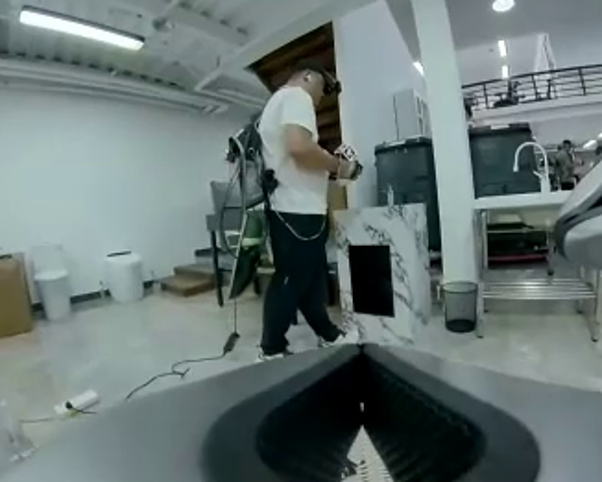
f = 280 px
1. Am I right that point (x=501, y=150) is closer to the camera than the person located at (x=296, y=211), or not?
No
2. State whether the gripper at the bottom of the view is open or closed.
Closed at the tips
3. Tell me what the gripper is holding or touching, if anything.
The gripper doesn't appear to be holding anything.
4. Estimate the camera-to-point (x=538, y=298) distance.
3.8 feet from the camera.
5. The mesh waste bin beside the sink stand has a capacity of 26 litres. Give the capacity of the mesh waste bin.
The mesh waste bin has a capacity of 26 litres.
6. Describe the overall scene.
A man in a white T-shirt, dark trousers and a cap stands in a bright, white-walled room, wearing a backpack and holding something in his hands. Beside him is a white marble-patterned block with a black rectangular panel, and to the right are a sink with a tall curved faucet and a mesh waste bin. A cable runs across the pale floor, and white bins stand by the wall on the left.
